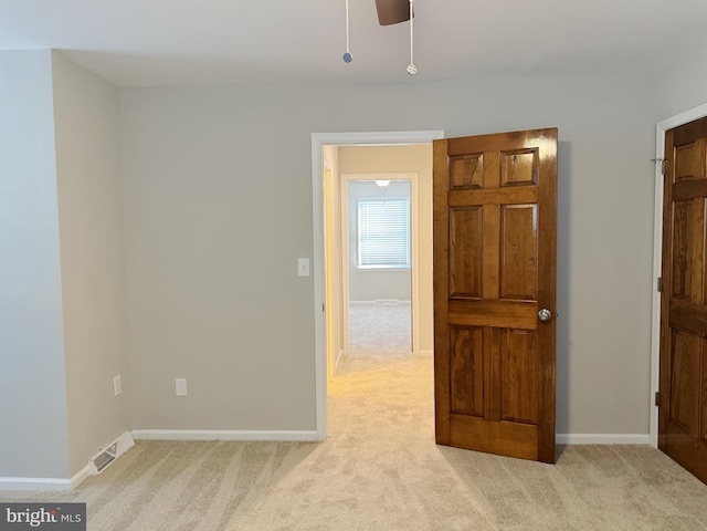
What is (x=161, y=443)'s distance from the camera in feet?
11.3

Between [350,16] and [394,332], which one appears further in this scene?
[394,332]

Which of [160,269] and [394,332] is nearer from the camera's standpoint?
[160,269]

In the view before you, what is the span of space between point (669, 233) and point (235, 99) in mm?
2894

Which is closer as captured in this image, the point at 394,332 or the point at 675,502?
the point at 675,502

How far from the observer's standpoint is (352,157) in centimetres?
571

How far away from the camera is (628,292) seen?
3.27m

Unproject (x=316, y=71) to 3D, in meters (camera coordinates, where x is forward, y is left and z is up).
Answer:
(3.08, 0.23, 1.19)

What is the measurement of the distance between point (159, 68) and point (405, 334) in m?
4.82

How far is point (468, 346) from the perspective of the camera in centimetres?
321

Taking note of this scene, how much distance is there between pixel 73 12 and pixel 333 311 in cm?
357

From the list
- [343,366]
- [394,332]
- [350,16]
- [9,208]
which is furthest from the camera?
[394,332]

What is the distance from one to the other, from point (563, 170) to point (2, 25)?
3.20 m

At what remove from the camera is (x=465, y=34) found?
255 centimetres

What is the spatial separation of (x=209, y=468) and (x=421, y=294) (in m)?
3.21

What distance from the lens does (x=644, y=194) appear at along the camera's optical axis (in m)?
3.21

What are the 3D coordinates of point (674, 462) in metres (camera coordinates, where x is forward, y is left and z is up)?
(3.01, -1.93, -1.19)

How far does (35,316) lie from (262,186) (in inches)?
60.5

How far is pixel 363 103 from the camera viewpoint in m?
3.33

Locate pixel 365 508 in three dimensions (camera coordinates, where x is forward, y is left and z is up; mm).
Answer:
(2564, -59, -1243)

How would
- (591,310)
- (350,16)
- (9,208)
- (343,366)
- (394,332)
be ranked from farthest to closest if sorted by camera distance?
1. (394,332)
2. (343,366)
3. (591,310)
4. (9,208)
5. (350,16)

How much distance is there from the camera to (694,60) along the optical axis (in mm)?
2799

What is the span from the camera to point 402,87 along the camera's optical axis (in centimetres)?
330
